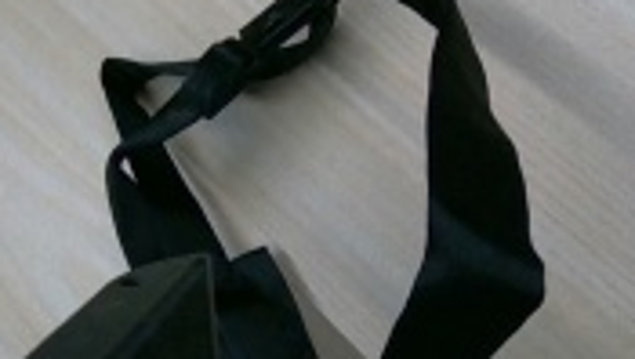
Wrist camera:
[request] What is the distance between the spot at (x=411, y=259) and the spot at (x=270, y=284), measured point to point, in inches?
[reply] About 1.2 in, straight-line.
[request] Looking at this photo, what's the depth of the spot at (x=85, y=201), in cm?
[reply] It's 19.4 cm away.
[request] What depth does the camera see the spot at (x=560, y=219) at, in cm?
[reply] Around 16.1 cm.
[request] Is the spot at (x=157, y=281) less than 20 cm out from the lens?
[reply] yep
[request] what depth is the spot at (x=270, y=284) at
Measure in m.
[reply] It's about 0.174 m away.
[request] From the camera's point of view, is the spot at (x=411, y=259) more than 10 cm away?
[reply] yep
